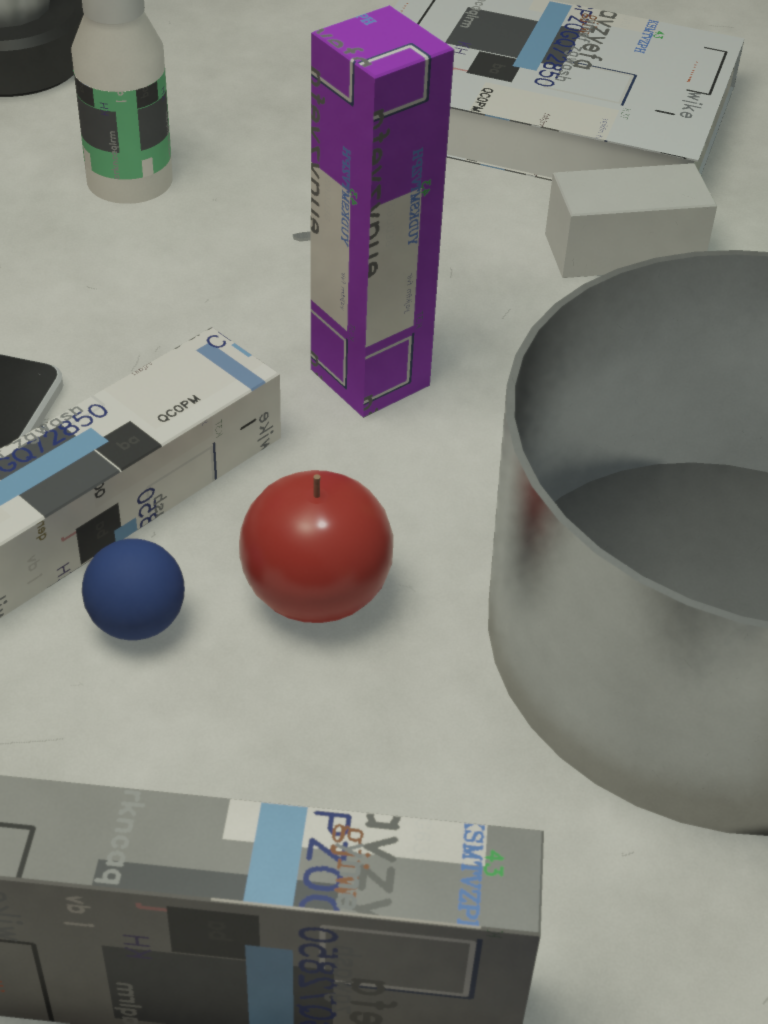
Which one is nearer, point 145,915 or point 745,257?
point 145,915

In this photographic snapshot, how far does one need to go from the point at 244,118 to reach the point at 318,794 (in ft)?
1.495

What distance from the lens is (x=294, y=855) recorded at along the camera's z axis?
465mm

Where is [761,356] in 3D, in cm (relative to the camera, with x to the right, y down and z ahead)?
(15.7, -6.5, 66.5)

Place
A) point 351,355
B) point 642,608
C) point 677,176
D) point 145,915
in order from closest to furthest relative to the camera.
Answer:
point 145,915
point 642,608
point 351,355
point 677,176

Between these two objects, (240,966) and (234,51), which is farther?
(234,51)

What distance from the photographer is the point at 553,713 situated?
23.13 inches

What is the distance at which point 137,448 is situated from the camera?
651 millimetres

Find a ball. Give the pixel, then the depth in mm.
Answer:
(133, 589), 604 mm

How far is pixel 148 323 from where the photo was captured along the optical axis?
2.523ft

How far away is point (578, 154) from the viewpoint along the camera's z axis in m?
0.851

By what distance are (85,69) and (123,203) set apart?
0.076 m

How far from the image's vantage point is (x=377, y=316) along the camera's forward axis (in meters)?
0.689

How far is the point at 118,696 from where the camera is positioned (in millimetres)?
612

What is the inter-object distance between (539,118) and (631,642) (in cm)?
41.0

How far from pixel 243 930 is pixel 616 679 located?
15.8 centimetres

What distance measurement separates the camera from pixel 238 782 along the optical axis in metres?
0.586

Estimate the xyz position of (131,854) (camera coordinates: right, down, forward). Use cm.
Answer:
(-7.3, 9.9, 46.3)

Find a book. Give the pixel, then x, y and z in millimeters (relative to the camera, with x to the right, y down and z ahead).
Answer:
[578,85], at (107, -234, 875)
